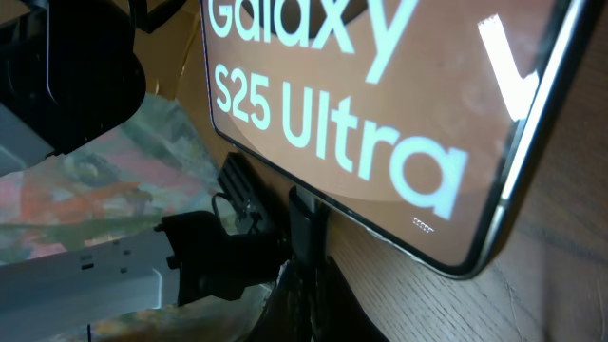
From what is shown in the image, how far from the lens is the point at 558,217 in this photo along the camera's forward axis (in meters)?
0.22

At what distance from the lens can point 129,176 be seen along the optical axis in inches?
34.04

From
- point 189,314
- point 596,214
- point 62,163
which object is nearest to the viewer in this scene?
point 596,214

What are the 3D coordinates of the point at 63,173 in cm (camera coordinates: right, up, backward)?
(-59.5, -1.0, -76.3)

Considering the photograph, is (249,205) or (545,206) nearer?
(545,206)

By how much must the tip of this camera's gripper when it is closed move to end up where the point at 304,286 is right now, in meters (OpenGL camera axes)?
(0.001, 0.006, 0.019)

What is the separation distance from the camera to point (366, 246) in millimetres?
334

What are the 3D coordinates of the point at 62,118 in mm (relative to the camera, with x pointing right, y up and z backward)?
(-123, 26, -157)

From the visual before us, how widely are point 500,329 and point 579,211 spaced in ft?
0.35

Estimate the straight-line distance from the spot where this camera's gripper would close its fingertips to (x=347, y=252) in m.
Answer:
0.27

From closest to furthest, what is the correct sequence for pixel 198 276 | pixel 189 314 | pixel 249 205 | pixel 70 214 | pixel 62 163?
pixel 198 276 < pixel 249 205 < pixel 62 163 < pixel 70 214 < pixel 189 314

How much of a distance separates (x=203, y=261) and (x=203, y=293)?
29 mm

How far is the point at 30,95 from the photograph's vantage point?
14.5 cm

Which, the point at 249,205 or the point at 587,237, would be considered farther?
the point at 249,205

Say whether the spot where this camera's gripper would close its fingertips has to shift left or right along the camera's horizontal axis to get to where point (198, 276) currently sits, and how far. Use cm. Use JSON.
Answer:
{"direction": "left", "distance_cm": 9.7}

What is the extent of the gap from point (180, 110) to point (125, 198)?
0.32 meters

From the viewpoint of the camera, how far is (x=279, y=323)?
61 mm

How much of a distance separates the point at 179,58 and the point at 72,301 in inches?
26.18

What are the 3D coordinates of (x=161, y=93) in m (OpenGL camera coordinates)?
(-0.355, 0.193, -0.781)

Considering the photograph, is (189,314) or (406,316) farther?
(189,314)

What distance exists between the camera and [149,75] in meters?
0.74

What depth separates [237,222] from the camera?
0.47m

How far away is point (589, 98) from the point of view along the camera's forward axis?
21.1 centimetres

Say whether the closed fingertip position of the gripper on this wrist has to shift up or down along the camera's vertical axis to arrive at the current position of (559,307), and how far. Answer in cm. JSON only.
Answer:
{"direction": "down", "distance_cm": 6.2}

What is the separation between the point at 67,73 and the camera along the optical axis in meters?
0.15

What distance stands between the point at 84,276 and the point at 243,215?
0.752 ft

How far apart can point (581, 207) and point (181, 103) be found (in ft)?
2.44
